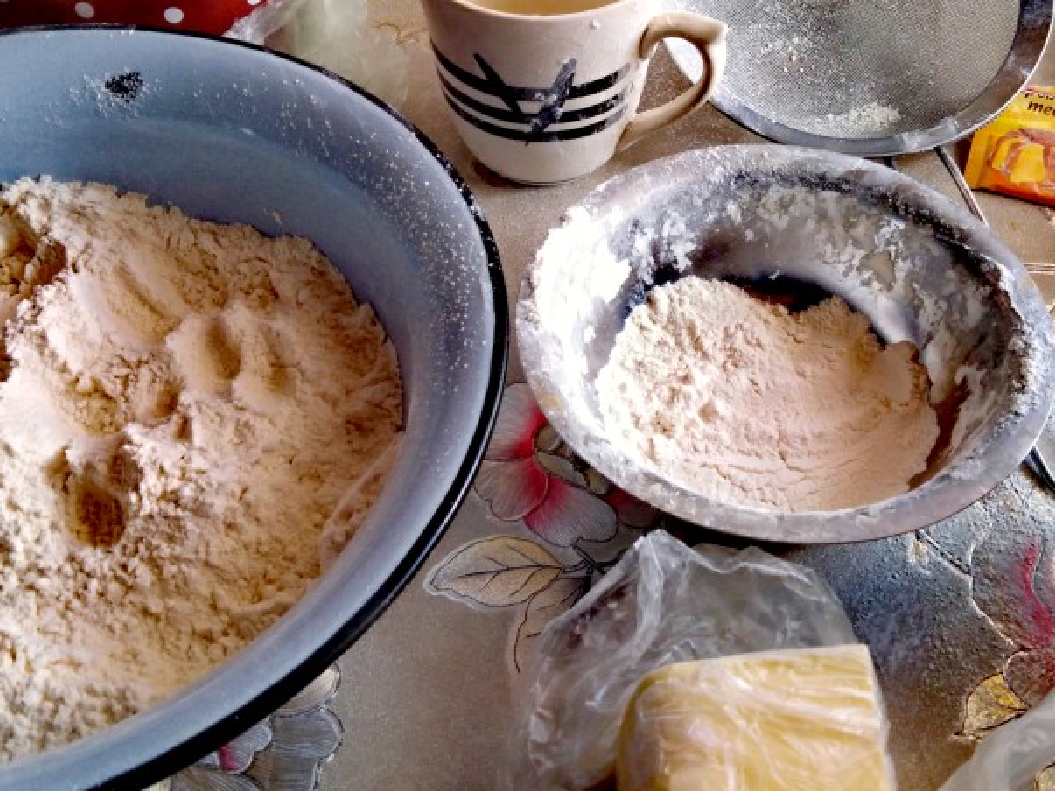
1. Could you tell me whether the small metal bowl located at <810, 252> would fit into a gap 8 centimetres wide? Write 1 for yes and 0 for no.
0
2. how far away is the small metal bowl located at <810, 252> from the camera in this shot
Approx. 56.1 centimetres
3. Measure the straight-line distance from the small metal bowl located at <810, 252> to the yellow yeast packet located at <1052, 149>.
Approx. 13.7 centimetres
